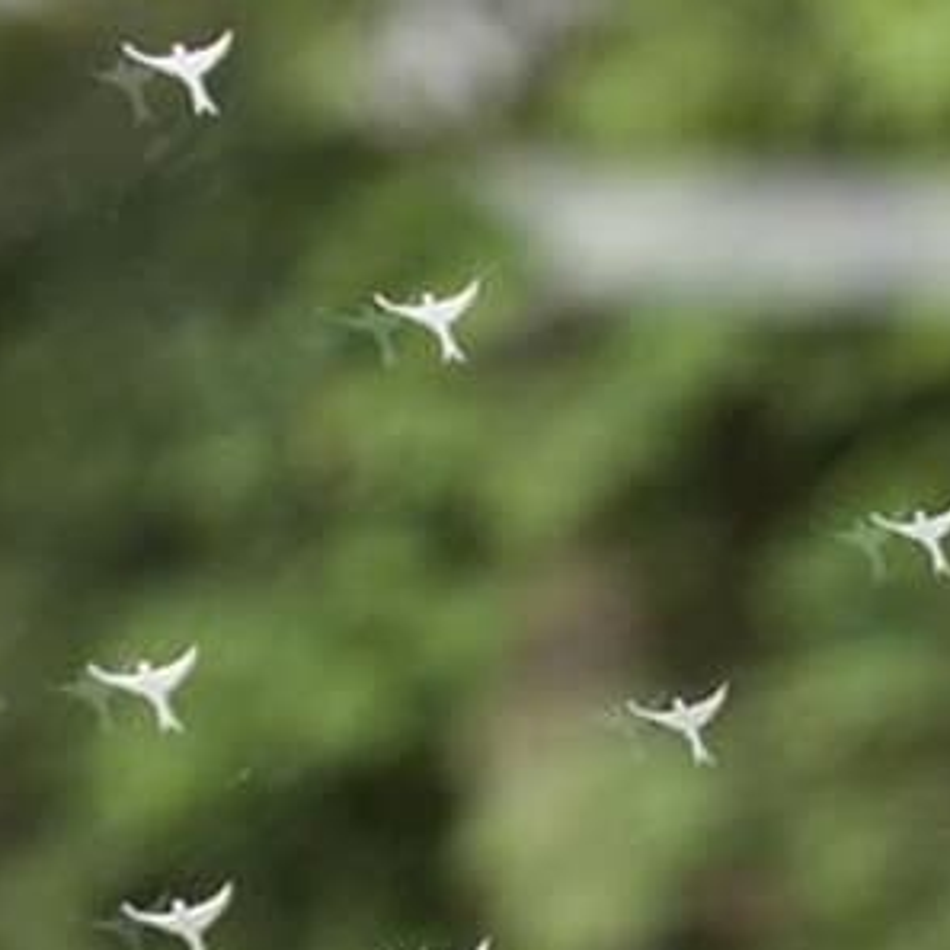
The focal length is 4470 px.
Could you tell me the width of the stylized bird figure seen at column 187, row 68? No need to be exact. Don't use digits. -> Three centimetres.
